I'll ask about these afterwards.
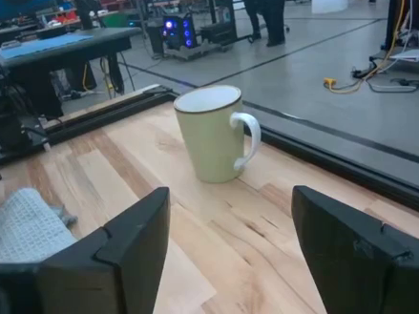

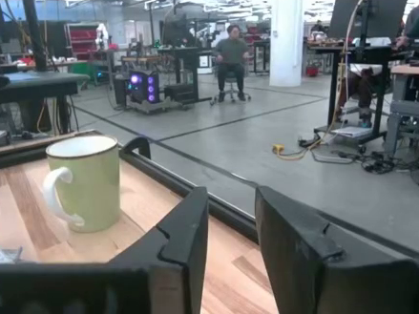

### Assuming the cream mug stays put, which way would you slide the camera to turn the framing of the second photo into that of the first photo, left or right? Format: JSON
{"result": "left"}

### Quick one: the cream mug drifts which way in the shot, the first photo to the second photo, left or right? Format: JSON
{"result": "left"}

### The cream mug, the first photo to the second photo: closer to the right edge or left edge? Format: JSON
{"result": "left edge"}

